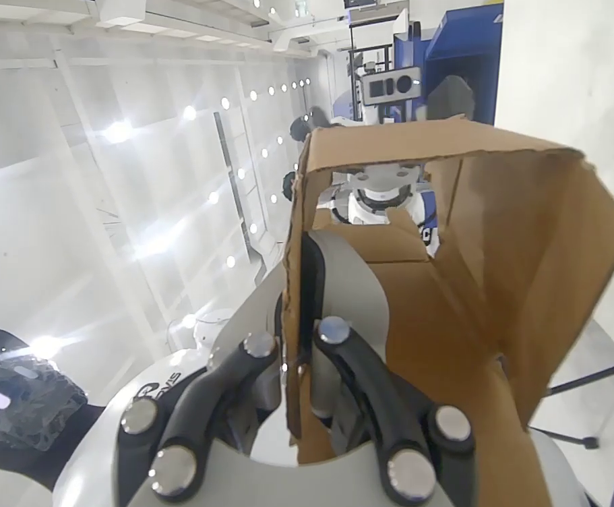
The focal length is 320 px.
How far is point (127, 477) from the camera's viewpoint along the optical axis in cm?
6.0

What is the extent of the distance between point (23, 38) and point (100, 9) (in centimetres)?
104.6

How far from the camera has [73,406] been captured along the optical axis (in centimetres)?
44.1

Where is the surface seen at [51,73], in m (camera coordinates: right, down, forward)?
(-3.149, -2.243, 3.619)

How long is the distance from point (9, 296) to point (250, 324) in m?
4.380

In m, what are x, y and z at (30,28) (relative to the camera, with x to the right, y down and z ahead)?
(-3.326, -2.737, 3.423)

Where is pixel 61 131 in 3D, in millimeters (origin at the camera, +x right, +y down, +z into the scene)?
(-3025, -1523, 3693)

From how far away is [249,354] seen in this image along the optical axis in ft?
0.273

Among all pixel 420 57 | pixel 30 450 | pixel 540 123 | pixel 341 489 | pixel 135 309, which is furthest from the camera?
pixel 135 309

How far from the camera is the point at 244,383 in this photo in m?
0.078

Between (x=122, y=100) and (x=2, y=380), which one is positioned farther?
(x=122, y=100)

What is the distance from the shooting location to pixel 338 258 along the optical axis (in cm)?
10.9

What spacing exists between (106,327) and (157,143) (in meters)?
2.776

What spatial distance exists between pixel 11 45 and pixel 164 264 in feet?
10.593

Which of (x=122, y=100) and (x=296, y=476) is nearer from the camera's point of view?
(x=296, y=476)

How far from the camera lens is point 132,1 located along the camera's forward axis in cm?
392.4

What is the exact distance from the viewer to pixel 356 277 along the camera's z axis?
0.342 ft

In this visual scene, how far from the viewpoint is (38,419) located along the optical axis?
0.402 meters

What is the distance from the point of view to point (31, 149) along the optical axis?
133.78 inches

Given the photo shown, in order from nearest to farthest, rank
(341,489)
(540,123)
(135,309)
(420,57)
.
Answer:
(341,489), (540,123), (420,57), (135,309)

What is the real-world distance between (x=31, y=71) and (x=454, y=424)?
205.00 inches

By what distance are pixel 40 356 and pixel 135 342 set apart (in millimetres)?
4324

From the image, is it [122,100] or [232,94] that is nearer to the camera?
[122,100]
